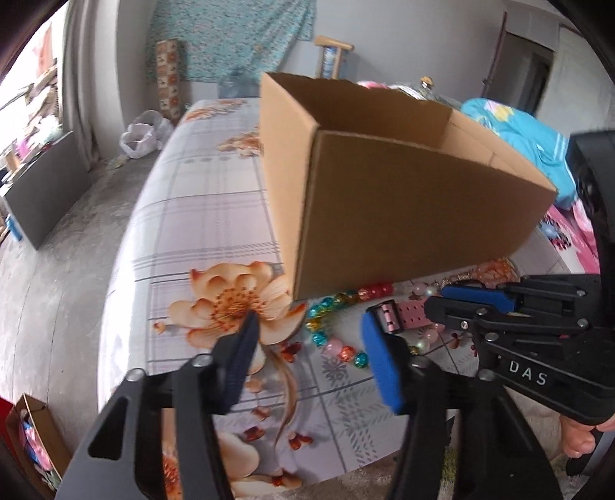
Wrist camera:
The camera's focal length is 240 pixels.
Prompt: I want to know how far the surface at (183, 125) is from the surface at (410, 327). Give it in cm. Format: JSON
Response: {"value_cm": 49.0}

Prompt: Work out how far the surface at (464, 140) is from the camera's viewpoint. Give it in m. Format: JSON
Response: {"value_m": 0.270}

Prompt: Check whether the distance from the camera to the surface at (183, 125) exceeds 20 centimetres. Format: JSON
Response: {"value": true}

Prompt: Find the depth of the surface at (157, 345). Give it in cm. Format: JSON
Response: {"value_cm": 11.9}

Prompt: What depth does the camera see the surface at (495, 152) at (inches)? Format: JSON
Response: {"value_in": 8.8}

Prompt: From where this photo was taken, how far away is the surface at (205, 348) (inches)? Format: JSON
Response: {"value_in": 4.9}

